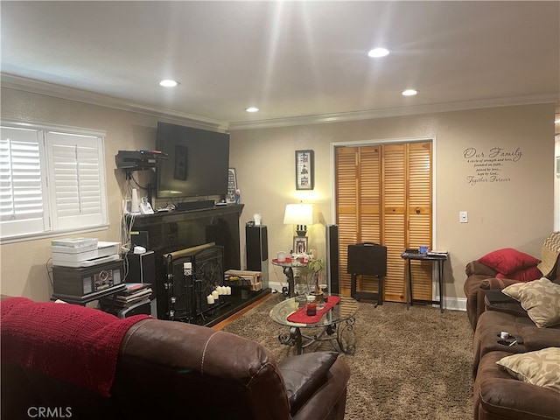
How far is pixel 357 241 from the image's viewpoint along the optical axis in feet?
16.9

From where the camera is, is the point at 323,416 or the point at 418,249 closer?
the point at 323,416

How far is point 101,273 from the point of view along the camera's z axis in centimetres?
321

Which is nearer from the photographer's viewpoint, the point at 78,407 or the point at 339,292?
the point at 78,407

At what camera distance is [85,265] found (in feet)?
10.2

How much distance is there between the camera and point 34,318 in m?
1.36

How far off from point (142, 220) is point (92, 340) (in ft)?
9.33

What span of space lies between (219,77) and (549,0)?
2.17 meters

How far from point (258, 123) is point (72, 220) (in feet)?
9.12

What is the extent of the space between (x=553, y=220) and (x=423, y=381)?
259 centimetres

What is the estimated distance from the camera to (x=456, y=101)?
441cm

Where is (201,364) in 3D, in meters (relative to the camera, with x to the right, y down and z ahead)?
(-0.22, 0.44, 1.13)

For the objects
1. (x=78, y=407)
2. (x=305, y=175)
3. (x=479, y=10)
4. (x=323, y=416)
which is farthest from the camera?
(x=305, y=175)

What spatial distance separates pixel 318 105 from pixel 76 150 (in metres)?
2.47

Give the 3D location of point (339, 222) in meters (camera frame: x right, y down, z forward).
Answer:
(0.78, 0.17, 5.23)

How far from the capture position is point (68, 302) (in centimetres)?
306

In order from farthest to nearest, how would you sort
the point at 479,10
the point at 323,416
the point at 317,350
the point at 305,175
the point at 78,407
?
the point at 305,175 → the point at 317,350 → the point at 479,10 → the point at 323,416 → the point at 78,407

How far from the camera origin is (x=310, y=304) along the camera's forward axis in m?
3.39

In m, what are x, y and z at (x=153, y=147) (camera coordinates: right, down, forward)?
(-1.40, -0.69, 4.39)

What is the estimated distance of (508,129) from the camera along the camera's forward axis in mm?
4340

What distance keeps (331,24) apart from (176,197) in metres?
2.90

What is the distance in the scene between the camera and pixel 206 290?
4.57 m

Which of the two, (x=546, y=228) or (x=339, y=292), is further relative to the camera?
(x=339, y=292)
